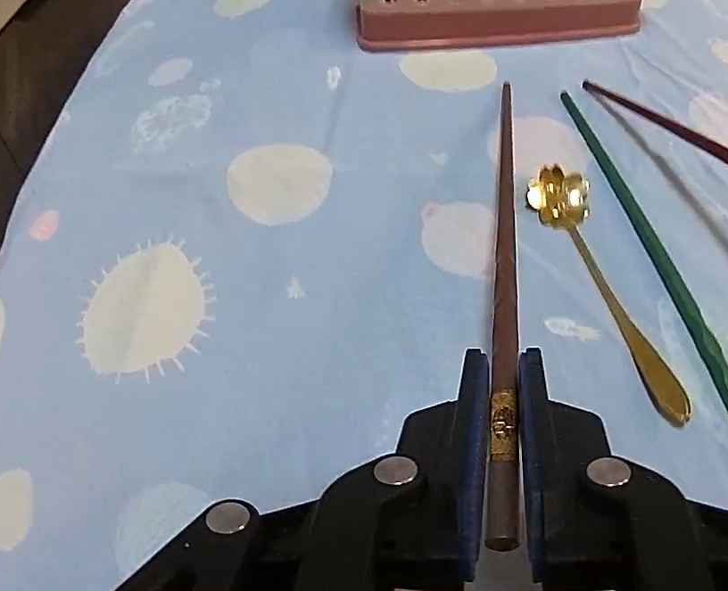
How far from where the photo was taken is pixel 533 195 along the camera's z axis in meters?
0.219

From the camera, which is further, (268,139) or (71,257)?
(268,139)

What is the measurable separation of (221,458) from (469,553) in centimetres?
13.2

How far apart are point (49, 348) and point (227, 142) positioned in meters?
0.135

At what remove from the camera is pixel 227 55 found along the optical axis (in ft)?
1.039

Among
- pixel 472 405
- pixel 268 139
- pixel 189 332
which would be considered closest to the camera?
pixel 472 405

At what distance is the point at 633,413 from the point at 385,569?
13.4 centimetres

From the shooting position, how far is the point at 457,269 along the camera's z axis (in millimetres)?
213

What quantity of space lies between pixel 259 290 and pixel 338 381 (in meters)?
0.052

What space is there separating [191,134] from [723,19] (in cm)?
37.1

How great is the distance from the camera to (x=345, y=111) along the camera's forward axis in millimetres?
271

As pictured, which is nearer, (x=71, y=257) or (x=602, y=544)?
(x=602, y=544)

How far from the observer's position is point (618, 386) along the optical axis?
0.577 feet

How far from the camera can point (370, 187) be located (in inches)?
9.47

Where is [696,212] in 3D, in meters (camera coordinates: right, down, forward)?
(0.147, -0.035, 0.210)

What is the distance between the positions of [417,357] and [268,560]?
5.05 inches

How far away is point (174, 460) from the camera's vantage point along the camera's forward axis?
184mm

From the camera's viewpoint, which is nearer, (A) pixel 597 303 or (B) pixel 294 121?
(A) pixel 597 303

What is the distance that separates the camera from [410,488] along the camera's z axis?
0.261ft

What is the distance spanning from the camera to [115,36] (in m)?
0.359

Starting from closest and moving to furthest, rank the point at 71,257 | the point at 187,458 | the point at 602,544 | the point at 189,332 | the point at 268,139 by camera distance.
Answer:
the point at 602,544, the point at 187,458, the point at 189,332, the point at 71,257, the point at 268,139

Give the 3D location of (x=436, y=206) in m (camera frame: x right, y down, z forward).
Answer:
(0.031, -0.038, 0.231)

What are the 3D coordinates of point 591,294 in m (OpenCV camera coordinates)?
(0.086, 0.001, 0.198)
